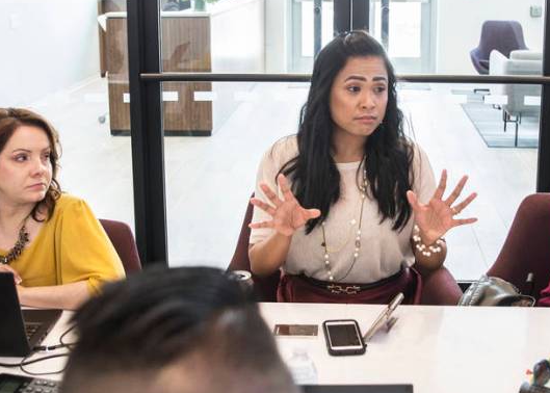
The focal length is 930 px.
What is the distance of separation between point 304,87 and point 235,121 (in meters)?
0.35

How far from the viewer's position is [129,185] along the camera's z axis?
163 inches

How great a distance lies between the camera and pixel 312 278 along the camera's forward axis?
275 cm

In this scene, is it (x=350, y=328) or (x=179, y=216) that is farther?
(x=179, y=216)

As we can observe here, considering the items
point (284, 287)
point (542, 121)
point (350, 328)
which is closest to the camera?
point (350, 328)

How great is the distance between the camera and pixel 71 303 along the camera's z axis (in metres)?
2.37

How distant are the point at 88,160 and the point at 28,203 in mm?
1725

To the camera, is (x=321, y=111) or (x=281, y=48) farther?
(x=281, y=48)

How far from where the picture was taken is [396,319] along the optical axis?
7.43ft

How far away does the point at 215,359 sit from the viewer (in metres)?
0.68

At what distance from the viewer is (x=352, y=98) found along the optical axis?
8.91ft

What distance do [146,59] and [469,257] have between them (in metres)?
1.62

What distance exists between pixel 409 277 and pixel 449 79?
1.27 meters

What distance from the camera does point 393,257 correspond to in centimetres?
274

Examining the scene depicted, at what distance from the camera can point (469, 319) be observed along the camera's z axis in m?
2.27

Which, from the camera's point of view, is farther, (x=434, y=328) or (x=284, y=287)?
(x=284, y=287)

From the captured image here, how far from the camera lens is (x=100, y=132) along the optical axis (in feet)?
13.6

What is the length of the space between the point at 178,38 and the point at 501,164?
1466 millimetres

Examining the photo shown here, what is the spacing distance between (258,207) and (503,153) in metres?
1.76

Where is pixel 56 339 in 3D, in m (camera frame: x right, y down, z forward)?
(-0.50, 0.33, 2.17)

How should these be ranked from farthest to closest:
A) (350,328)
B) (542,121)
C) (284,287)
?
1. (542,121)
2. (284,287)
3. (350,328)

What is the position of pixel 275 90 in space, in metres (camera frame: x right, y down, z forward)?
(0.00, -0.45, 3.97)

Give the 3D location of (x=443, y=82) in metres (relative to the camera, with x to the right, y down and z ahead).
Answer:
(0.68, -0.46, 3.77)
